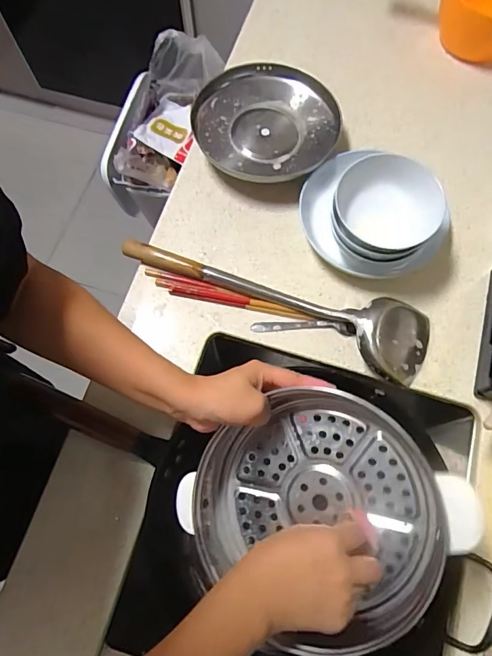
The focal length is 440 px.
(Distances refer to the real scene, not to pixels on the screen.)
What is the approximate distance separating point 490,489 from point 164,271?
1.580 ft

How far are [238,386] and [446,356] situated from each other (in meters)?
0.31

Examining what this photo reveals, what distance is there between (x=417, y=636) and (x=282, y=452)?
258 millimetres

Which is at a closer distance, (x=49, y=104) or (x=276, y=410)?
(x=276, y=410)

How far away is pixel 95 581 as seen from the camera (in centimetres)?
48.1

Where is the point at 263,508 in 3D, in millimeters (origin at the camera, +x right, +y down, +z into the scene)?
(18, 185, 455)

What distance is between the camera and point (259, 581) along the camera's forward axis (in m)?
0.34

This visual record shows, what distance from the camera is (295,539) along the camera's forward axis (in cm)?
35.9

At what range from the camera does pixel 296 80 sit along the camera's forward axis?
2.184ft

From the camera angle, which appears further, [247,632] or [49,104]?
[49,104]

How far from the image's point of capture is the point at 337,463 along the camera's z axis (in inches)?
17.22

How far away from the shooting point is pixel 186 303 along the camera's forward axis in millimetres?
592

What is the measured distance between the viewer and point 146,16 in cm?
120.7

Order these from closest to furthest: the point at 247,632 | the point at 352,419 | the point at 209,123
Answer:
the point at 247,632
the point at 352,419
the point at 209,123

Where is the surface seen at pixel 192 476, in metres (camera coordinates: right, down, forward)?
(-0.055, 0.153, 0.458)

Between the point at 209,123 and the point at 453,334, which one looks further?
the point at 209,123

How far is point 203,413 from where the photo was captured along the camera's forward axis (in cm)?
39.4

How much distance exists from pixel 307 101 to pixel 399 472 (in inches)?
21.36

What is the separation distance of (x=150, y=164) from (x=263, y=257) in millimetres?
342

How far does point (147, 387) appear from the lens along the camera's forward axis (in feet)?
1.31

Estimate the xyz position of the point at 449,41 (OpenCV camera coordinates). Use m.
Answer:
(0.334, -0.469, 0.729)

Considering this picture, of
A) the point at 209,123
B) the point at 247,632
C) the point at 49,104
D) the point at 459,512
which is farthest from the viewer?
the point at 49,104

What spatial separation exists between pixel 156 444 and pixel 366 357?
27.3cm
